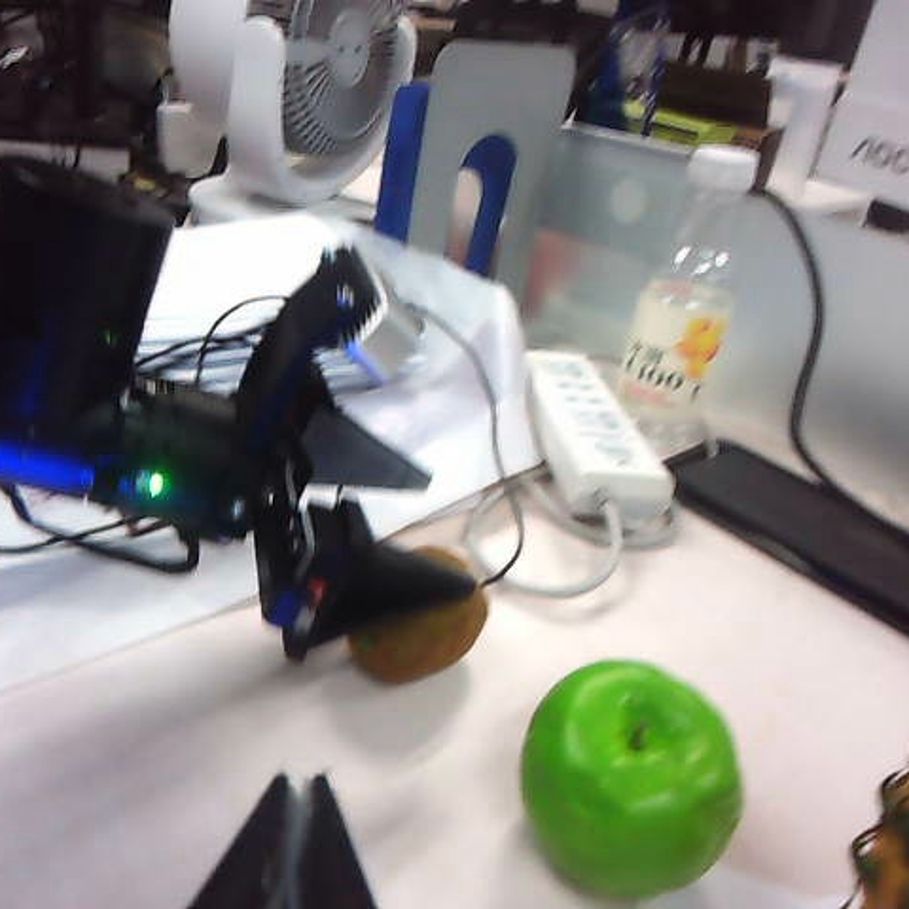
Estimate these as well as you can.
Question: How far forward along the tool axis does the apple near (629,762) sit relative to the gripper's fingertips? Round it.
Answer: about 14 centimetres

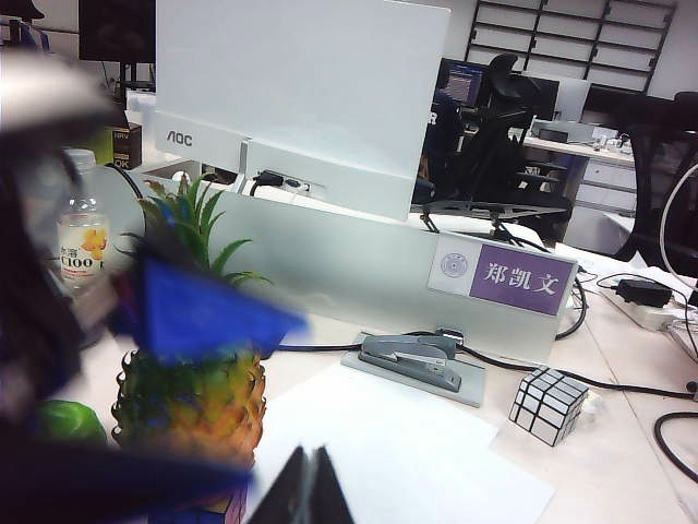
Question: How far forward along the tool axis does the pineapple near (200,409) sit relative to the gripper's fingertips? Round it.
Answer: about 15 centimetres

